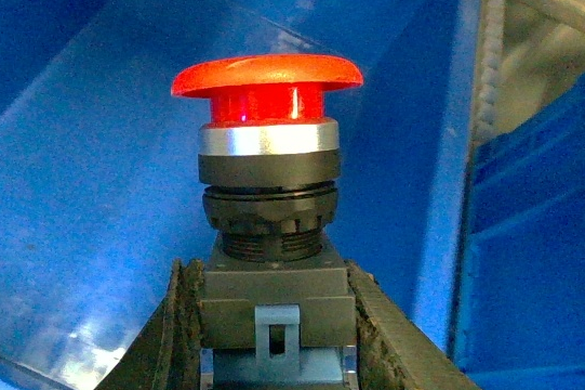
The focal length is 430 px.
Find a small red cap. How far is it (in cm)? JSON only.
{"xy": [262, 90], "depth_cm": 8.3}
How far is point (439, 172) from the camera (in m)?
0.24
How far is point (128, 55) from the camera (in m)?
0.45
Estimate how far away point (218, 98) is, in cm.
8.7
